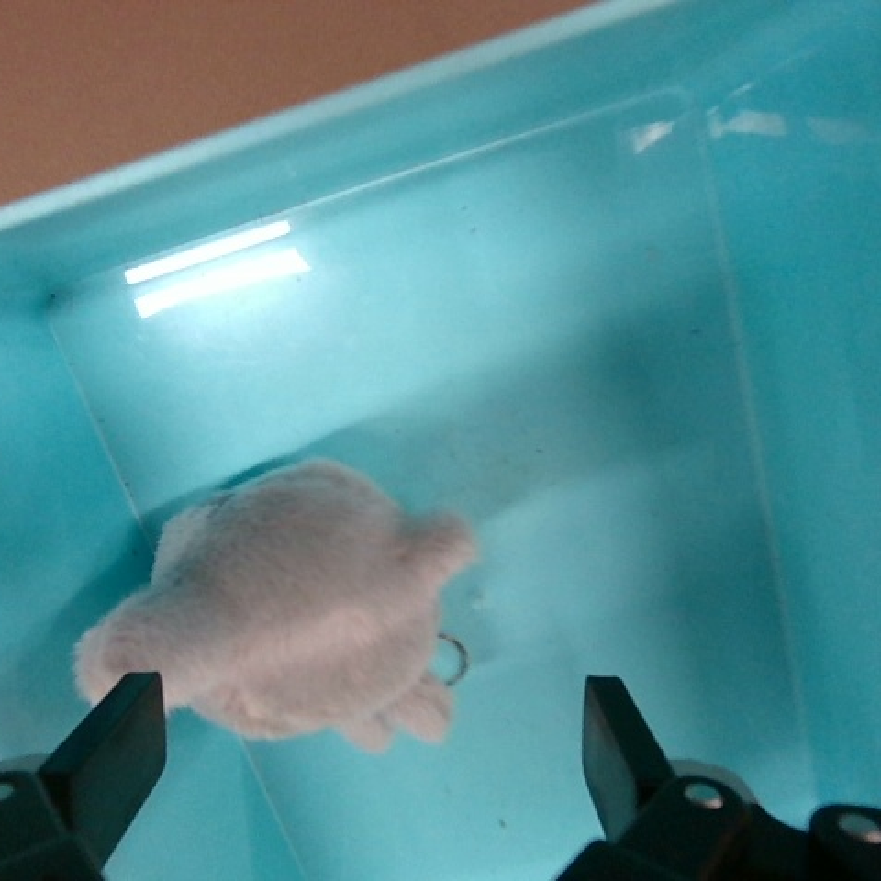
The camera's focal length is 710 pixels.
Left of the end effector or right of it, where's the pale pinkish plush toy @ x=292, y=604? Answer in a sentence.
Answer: In the photo, the pale pinkish plush toy @ x=292, y=604 is found to the left of the gripper.
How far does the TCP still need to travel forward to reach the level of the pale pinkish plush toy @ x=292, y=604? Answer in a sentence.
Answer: Counting only the direction the gripper points, the pale pinkish plush toy @ x=292, y=604 is ahead of the jaw tips by 0.019 m.
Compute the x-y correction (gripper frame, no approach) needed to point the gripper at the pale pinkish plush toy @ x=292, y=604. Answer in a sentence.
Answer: The in-plane displacement from the gripper axis to the pale pinkish plush toy @ x=292, y=604 amounts to 0.022 m left and 0.021 m up.
